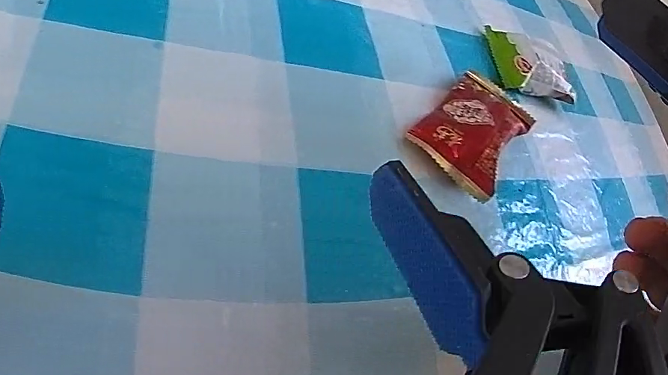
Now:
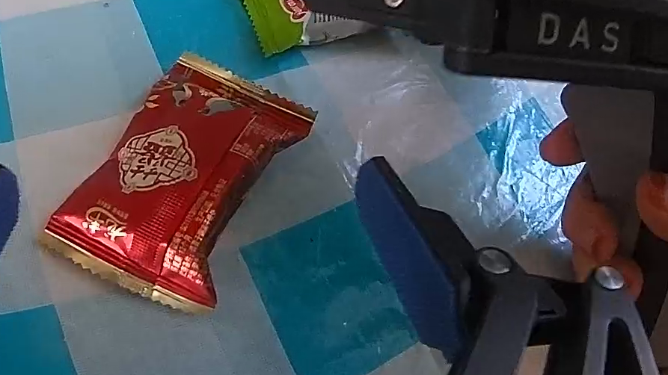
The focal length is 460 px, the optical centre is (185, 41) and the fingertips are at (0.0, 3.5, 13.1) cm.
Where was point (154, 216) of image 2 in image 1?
[476, 138]
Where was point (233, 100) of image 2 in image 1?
[499, 99]
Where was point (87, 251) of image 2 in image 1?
[434, 149]
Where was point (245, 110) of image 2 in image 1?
[505, 106]
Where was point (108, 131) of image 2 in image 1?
[431, 95]
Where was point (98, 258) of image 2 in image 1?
[440, 155]
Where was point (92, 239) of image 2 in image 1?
[439, 143]
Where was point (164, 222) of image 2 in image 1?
[481, 141]
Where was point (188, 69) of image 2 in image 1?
[471, 77]
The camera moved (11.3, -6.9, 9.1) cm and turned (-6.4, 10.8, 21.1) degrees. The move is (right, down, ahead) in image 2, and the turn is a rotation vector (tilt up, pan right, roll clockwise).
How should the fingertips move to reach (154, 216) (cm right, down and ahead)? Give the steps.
Same point in image 1: (476, 138)
Lens distortion: noticeable, but triangulation still works here
Without the rotation = (476, 138) rotated by (6.4, -10.8, -21.1) degrees = (371, -5)
Disparity in y = -5 − 216 = -221 px
Pixels from centre = -5 − 41 = -46 px
Depth = (focal length × move down − pixels from centre × move ahead) ÷ disparity = (460 × (-6.9) − (-46) × 9.1) ÷ (-221) = (-3174 − (-418.6)) ÷ (-221) = -2755.4 ÷ (-221) = 12.5 cm
Right of the camera ≈ -0.9 cm
Down from the camera ≈ 5.0 cm
From the fingertips = (right, down, depth) − fingertips = (-0.9, 5.0, 12.5) − (0.0, 3.5, 13.1) = (-0.9, 1.5, -0.6) cm
Would closing now pinch that exact spot? maybe
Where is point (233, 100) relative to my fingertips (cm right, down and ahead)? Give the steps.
Same point in image 1: (499, 99)
Lens distortion: too large to triangulate
Depth by eye ≈ 14.6 cm
Right of the camera = (x − centre x) × depth ÷ focal length = (233 − 185) × 14.6 ÷ 460 = 1.5 cm
Down from the camera = (y − centre y) × depth ÷ focal length = (100 − 41) × 14.6 ÷ 460 = 1.9 cm
From the fingertips = (right, down, depth) − fingertips = (1.5, 1.9, 14.6) − (0.0, 3.5, 13.1) = (1.5, -1.6, 1.5) cm
Would closing now pinch that exact spot? no
